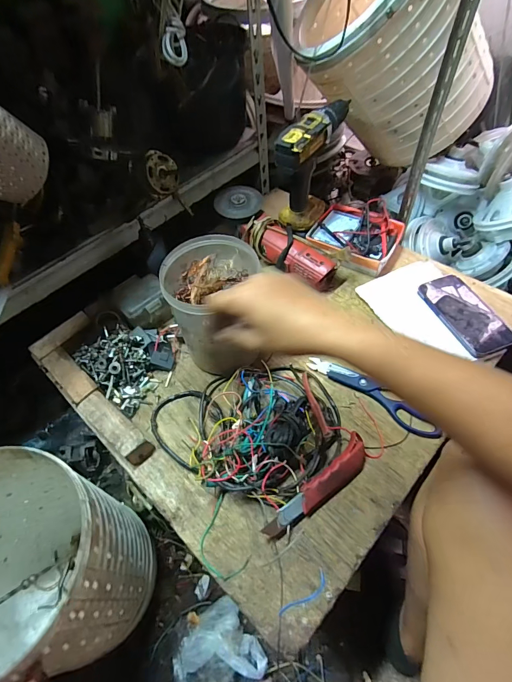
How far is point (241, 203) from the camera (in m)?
0.71
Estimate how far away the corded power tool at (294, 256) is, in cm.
69.0
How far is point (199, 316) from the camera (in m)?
0.48
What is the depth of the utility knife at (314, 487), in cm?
46.1
